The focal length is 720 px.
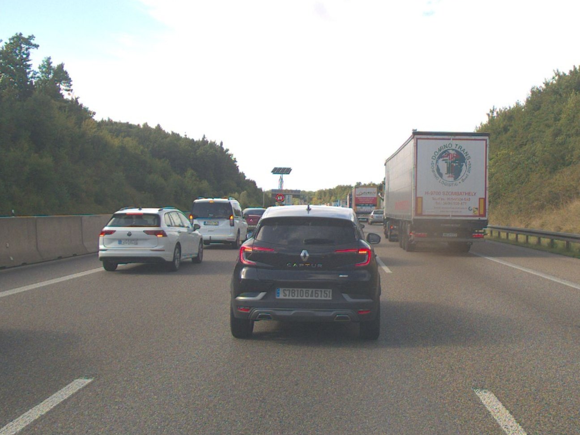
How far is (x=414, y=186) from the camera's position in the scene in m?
23.9

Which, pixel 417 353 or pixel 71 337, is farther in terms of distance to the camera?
pixel 71 337

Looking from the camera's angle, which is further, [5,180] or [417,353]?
[5,180]

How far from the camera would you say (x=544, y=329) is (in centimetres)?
929

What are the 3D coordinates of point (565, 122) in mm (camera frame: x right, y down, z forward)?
(23596, -7762, 60090)

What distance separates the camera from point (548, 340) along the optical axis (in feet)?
28.1

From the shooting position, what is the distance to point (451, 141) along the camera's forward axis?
2360 centimetres

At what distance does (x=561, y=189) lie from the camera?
1698 inches

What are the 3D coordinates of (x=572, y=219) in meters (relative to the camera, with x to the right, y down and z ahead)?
(15.18, 0.08, 37.85)

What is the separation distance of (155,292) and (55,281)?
9.82 feet

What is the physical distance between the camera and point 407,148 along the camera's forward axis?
26.6 m

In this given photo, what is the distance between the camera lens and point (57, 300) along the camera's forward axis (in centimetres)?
1232

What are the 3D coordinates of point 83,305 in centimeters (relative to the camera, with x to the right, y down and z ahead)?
(-323, 132, 1169)

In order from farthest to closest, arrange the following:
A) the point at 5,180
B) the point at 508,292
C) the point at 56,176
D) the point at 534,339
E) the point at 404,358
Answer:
the point at 56,176
the point at 5,180
the point at 508,292
the point at 534,339
the point at 404,358

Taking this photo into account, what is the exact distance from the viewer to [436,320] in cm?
1015

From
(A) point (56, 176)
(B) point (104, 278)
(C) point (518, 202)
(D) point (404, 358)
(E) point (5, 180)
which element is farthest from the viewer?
(A) point (56, 176)

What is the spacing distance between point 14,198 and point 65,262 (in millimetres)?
50578

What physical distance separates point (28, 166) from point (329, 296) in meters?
74.8

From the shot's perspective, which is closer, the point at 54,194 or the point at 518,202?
the point at 518,202

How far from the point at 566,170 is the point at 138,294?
43.2m

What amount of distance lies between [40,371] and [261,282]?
2.39 metres

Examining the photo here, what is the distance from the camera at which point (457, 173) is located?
23.6m

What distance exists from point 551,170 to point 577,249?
2617 centimetres
